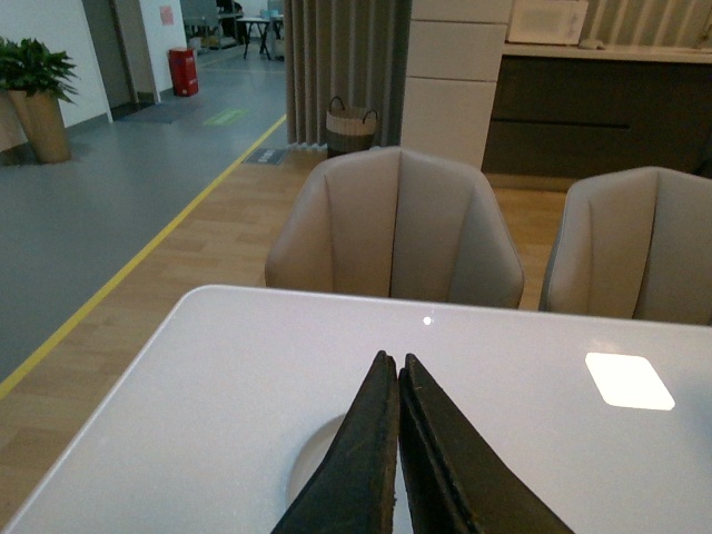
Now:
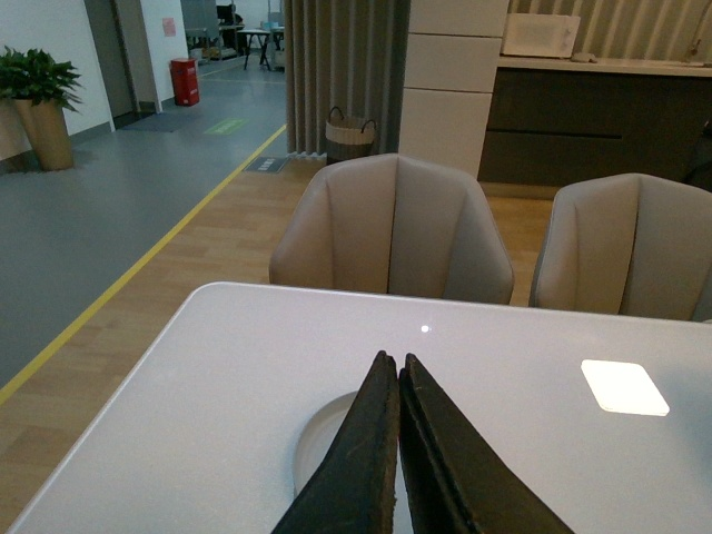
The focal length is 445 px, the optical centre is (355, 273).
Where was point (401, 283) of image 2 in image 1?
[403, 283]
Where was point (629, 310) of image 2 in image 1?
[643, 312]
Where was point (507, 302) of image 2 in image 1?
[516, 305]
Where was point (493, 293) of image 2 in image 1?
[501, 294]
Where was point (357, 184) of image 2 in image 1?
[358, 179]
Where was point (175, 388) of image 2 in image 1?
[162, 403]
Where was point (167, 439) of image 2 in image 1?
[152, 462]
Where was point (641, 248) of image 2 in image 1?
[657, 247]
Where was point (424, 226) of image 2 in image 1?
[428, 224]
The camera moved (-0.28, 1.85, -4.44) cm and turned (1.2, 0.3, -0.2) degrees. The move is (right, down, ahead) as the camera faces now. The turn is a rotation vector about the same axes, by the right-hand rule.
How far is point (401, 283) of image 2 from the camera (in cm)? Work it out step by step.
Match in image 1: (403, 283)
Lens distortion: small
With the camera's turn undone = (403, 283) rotated by (-1.2, -0.3, 0.2) degrees = (401, 292)
Shift in y = 292 - 283 = 9 px, too small to triangulate
Estimated depth: about 97.0 cm
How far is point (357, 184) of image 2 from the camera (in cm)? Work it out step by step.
Match in image 1: (358, 179)
Lens distortion: small
With the camera's turn undone = (358, 179) rotated by (-1.2, -0.3, 0.2) degrees = (356, 189)
Shift in y = 189 - 184 = 5 px, too small to triangulate
Estimated depth: about 91.3 cm
